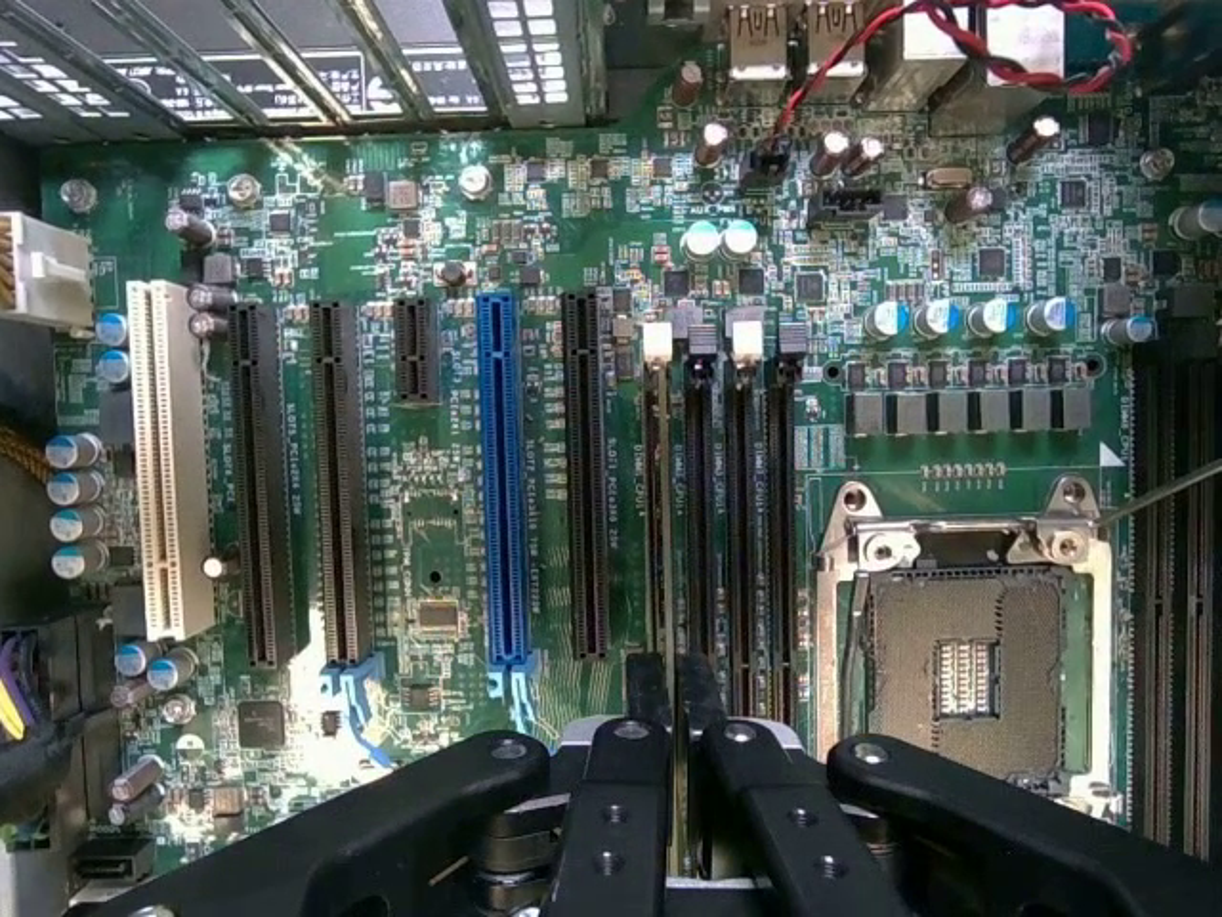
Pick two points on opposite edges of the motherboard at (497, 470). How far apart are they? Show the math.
Physical size: about 26.7 cm
Edges: (100, 490), (1131, 439)
Size in the image = sqrt((1131 - 100)^2 + (490 - 439)^2) = 1032 px
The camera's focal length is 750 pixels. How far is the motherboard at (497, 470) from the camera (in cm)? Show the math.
Depth = focal length * physical size / size in the image = 750 * 26.7 / 1032 = 19.4 cm
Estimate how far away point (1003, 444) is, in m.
0.19
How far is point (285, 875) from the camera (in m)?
0.07
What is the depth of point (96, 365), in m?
0.19
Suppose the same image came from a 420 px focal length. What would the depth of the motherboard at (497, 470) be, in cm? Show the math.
Depth = focal length * physical size / size in the image = 420 * 26.7 / 1032 = 10.9 cm
